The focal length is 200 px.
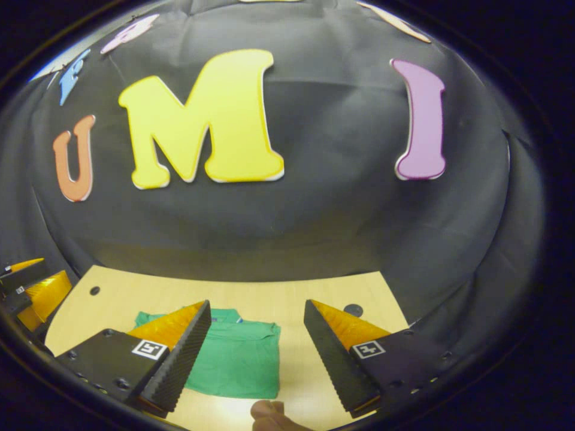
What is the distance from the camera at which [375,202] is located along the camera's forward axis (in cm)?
38.9

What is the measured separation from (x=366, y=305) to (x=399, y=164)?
41.4 centimetres

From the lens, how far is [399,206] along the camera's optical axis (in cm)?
40.0

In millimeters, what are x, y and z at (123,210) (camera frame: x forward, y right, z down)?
(356, -415, -19)

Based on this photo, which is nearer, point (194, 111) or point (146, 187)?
point (194, 111)

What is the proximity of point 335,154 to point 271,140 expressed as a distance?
4.79 inches

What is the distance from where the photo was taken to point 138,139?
0.942ft

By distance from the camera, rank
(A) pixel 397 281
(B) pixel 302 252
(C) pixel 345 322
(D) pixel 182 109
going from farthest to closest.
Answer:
(A) pixel 397 281 → (B) pixel 302 252 → (D) pixel 182 109 → (C) pixel 345 322

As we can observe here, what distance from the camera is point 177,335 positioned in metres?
0.073

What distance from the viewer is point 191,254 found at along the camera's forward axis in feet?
1.429

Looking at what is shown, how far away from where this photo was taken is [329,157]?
0.336 meters

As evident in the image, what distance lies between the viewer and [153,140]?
29.4 cm

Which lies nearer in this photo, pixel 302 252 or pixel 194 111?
pixel 194 111

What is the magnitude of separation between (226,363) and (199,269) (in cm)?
30.6

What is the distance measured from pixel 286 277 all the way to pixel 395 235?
339 millimetres

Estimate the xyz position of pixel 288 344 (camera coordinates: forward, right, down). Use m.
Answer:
(0.345, 0.017, 0.333)

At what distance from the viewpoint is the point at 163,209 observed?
1.208 feet

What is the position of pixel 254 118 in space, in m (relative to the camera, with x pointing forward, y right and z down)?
(0.296, -0.052, -0.197)

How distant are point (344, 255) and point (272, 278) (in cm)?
21.8

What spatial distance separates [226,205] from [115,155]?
32.5cm

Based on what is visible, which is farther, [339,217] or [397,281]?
[397,281]

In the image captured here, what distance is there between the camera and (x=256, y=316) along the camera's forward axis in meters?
0.423

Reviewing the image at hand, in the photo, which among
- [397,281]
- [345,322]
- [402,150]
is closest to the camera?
[345,322]
